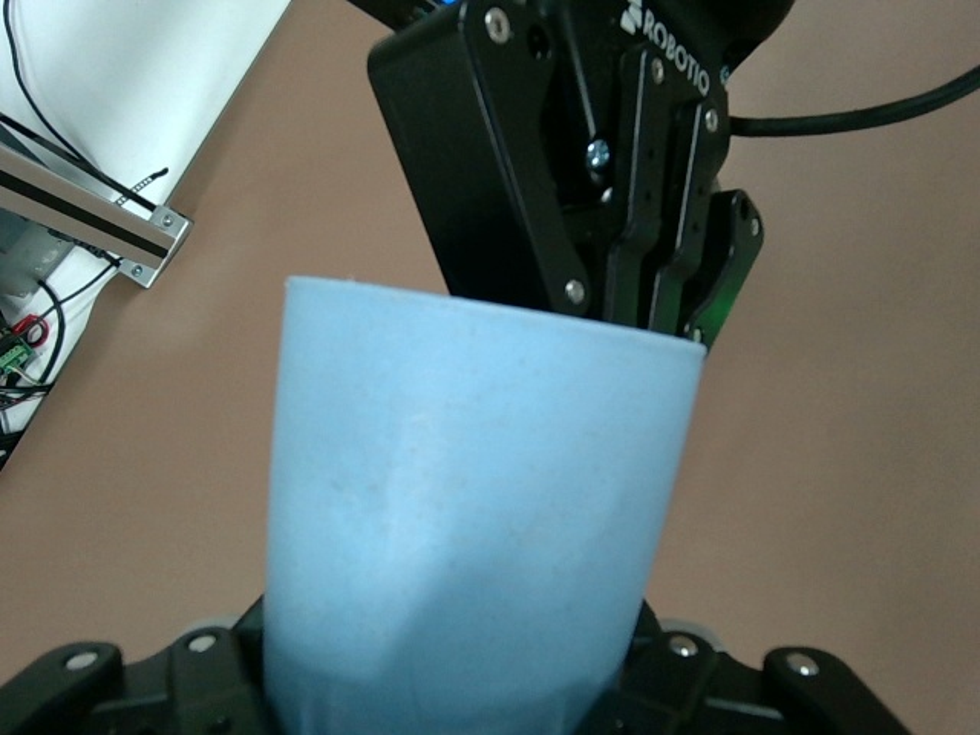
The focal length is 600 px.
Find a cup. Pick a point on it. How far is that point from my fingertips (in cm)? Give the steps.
Where the fingertips would meet: pixel (457, 598), depth ~ 16.4 cm
Cup: pixel (478, 455), depth ~ 8.3 cm
Forward = object depth - fingertip depth = 8.3 - 16.4 = -8.1 cm
Right of the fingertips ~ 0.8 cm
Down from the fingertips ~ -5.1 cm
Total distance = sqrt(forward**2 + right**2 + down**2) = sqrt((-8.1)**2 + 0.8**2 + (-5.1)**2) = 9.6 cm
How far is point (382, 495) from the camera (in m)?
0.085
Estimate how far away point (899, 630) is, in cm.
49.0
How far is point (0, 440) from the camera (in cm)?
59.3
